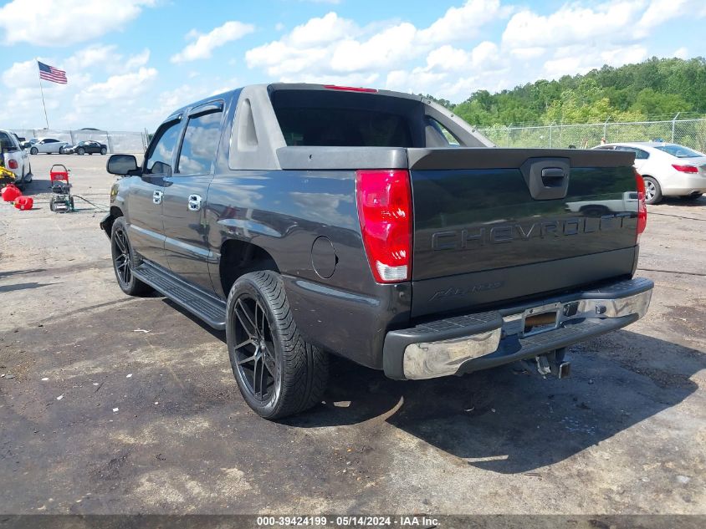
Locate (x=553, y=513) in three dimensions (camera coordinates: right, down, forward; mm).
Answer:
(868, 1080, 2456)

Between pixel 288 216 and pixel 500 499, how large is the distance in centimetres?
166

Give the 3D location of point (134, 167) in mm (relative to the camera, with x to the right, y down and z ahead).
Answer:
(-2046, -908, 5299)

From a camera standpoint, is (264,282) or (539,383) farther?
(539,383)

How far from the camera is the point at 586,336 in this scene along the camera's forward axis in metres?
2.93

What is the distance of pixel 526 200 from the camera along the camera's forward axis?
8.98ft

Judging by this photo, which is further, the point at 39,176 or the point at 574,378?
the point at 39,176

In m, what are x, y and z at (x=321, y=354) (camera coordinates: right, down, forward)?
(-0.17, 0.48, 3.01)

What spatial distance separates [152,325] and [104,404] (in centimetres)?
160

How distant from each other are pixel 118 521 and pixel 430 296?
1.66 meters

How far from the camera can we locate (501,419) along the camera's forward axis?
3300 millimetres

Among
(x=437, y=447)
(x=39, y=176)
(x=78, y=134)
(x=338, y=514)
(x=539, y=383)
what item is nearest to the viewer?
(x=338, y=514)

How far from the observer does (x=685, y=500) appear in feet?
8.32

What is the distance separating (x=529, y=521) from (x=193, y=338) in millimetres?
3179

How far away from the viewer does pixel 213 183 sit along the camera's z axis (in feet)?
12.0

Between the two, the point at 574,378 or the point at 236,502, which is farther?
the point at 574,378

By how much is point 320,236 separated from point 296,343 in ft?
2.11

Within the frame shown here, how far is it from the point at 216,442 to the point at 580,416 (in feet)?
6.89

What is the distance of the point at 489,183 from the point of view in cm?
262

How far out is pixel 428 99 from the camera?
4567 mm

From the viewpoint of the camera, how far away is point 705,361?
4.13 metres

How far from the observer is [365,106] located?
4250 mm

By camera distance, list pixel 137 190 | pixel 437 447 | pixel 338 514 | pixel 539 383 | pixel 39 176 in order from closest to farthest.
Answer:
pixel 338 514 < pixel 437 447 < pixel 539 383 < pixel 137 190 < pixel 39 176
